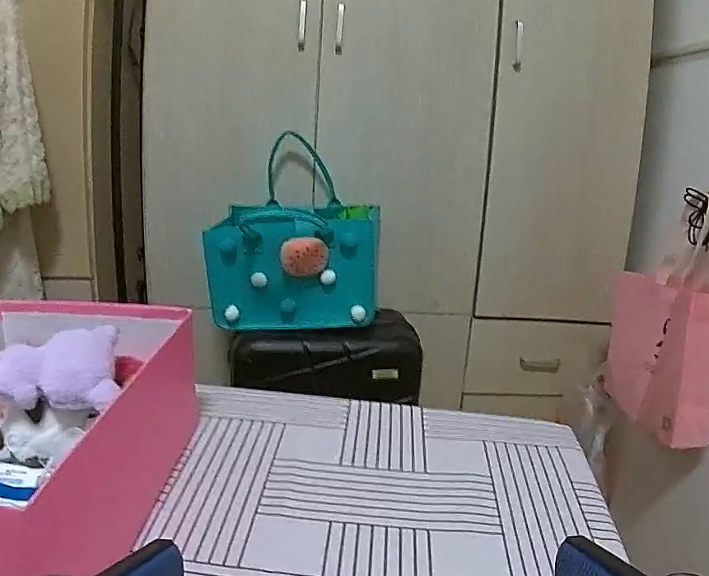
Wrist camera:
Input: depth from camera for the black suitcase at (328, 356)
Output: approximately 42.7 inches
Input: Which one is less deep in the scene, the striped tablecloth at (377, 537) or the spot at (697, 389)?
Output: the striped tablecloth at (377, 537)
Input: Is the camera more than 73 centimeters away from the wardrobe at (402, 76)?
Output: yes
